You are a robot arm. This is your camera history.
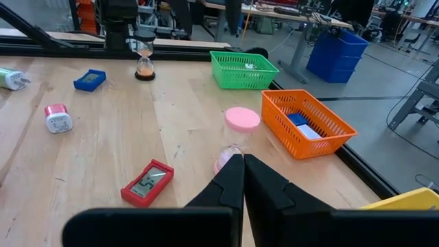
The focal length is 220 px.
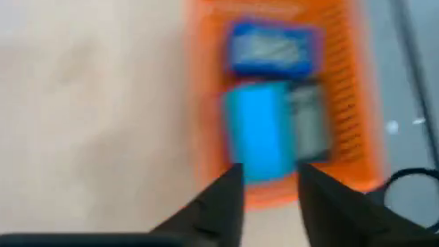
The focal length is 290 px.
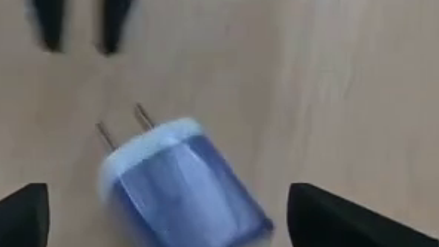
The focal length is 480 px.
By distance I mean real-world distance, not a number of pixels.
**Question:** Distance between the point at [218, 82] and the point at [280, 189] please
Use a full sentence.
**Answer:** A straight line from the point at [218, 82] to the point at [280, 189] would be 0.043 meters long.

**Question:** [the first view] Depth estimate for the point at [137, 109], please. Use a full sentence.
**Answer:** Relative to the camera, the point at [137, 109] sits at a depth of 0.418 meters.

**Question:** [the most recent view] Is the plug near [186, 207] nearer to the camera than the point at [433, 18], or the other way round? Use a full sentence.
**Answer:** In the comparison between the point at [433, 18] and the plug near [186, 207], the closer to the camera is the plug near [186, 207].

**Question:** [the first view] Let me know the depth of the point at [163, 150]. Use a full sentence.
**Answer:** The point at [163, 150] has a depth from the camera of 0.346 meters.

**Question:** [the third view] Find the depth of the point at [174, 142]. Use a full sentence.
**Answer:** From the lens, the point at [174, 142] is about 0.117 meters away.

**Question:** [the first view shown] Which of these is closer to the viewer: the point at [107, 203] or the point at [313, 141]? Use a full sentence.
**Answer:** Looking at the point at [107, 203] and the point at [313, 141], what sits nearer the lens is the point at [107, 203].

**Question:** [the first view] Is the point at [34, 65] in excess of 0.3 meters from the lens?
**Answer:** Yep.

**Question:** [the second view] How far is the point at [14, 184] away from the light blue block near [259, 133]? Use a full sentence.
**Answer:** Measured point to point, the point at [14, 184] and the light blue block near [259, 133] are 0.150 meters apart.

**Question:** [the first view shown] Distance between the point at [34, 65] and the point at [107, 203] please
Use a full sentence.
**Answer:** The direct distance between the point at [34, 65] and the point at [107, 203] works out to 0.408 meters.

